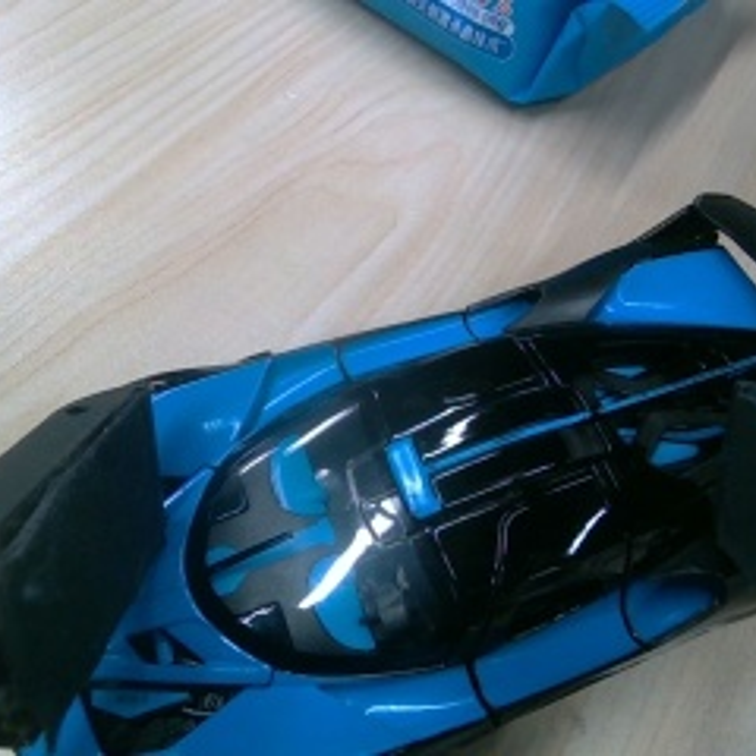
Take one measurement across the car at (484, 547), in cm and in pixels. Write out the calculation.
True size ≈ 6.3 cm
Opposite edges: (411, 322), (535, 702)
Size in pixels = √((535 − 411)² + (702 − 322)²) = 400 px
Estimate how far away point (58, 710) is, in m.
0.066
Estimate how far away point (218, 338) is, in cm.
14.5
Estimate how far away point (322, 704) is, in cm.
8.9
